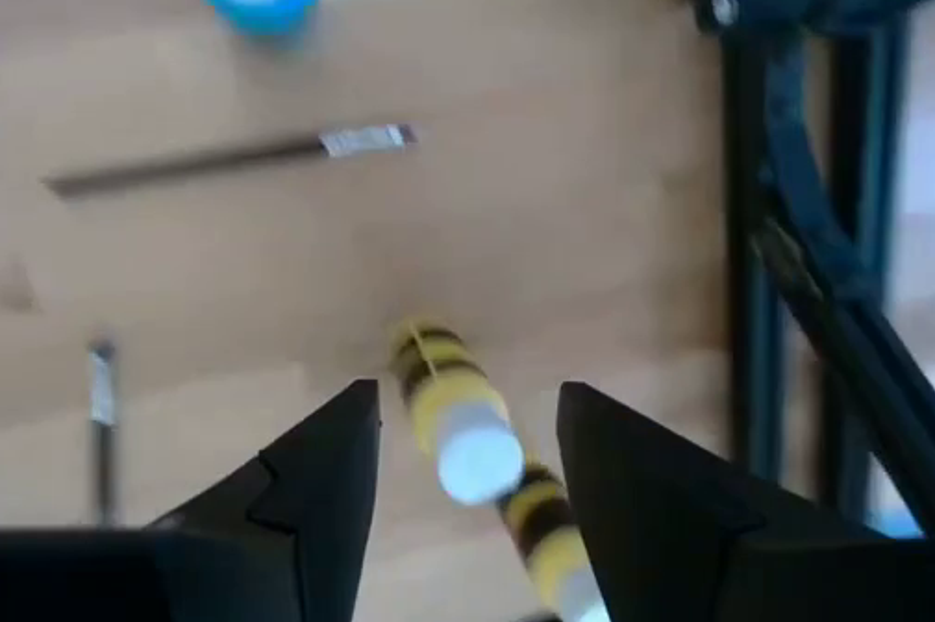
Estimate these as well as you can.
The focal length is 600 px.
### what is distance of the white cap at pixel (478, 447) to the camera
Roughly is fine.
19 cm

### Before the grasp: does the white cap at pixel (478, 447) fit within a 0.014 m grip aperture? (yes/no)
no

